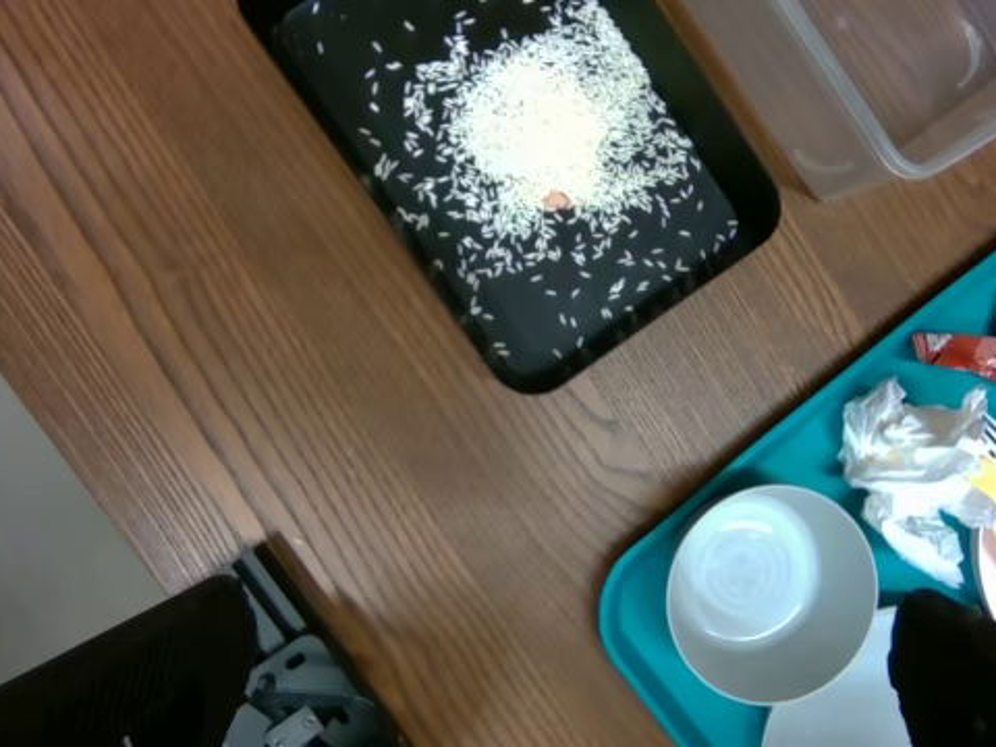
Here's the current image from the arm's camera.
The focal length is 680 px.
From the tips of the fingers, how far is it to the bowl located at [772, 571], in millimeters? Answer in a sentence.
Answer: The gap from the gripper tips to the bowl located at [772, 571] is around 343 millimeters.
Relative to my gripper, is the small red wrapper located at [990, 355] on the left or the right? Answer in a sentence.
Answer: The side of the gripper that the small red wrapper located at [990, 355] is on is the right.
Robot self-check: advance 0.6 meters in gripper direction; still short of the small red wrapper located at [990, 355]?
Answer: No
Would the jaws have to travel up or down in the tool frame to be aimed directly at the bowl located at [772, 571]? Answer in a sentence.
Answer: To aim directly at the bowl located at [772, 571], the end effector must shift, in its own frame, down.
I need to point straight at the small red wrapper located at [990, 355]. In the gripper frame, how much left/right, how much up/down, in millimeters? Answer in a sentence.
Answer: To line the gripper up with the small red wrapper located at [990, 355] in its own frame, it should move 252 millimeters right and 95 millimeters down.
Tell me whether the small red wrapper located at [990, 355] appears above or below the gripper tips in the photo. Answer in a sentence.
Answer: The small red wrapper located at [990, 355] appears above the gripper tips in the photo.
